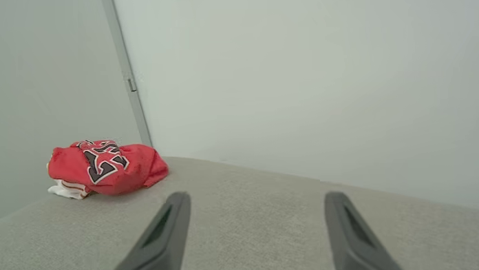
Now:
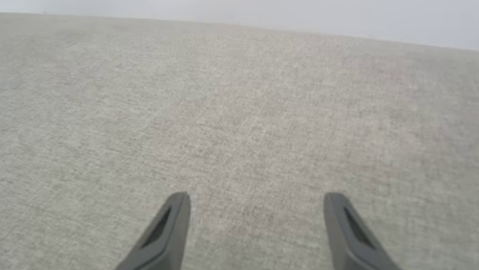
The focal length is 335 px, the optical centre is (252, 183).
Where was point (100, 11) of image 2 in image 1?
[262, 153]
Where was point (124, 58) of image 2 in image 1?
hidden
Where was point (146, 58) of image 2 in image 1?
hidden
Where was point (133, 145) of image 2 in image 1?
out of view
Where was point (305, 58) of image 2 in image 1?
out of view
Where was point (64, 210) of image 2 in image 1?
out of view
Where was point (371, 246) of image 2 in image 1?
on the gripper
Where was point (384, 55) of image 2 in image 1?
out of view
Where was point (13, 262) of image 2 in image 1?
out of view
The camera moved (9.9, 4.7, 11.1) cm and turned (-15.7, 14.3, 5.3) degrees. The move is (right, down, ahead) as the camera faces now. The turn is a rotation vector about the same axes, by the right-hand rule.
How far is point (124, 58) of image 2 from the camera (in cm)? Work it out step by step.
Match in image 1: hidden, so can't triangulate
Estimated depth ~ 25.1 cm
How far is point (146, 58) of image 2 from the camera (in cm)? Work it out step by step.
Match in image 1: hidden, so can't triangulate
Estimated depth ~ 25.0 cm
